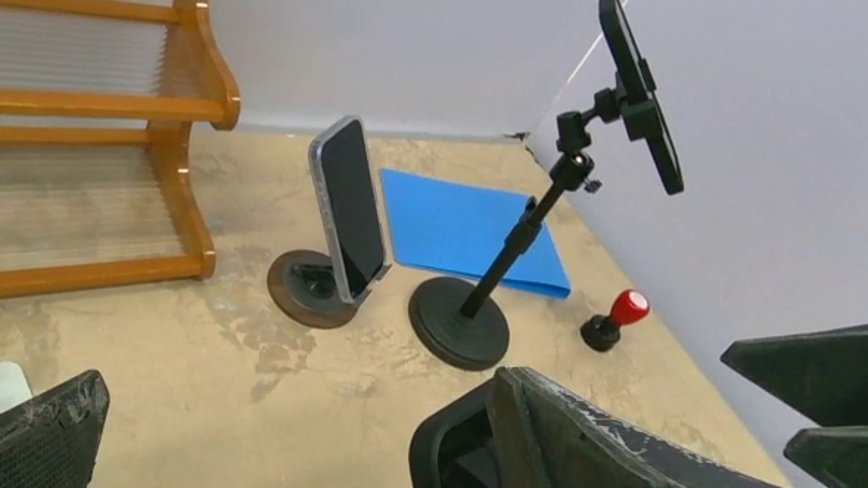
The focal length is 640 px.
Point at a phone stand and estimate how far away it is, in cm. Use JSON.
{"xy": [301, 270], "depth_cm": 61.2}
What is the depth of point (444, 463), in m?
0.216
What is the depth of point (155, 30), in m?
0.548
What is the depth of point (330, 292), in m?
0.609
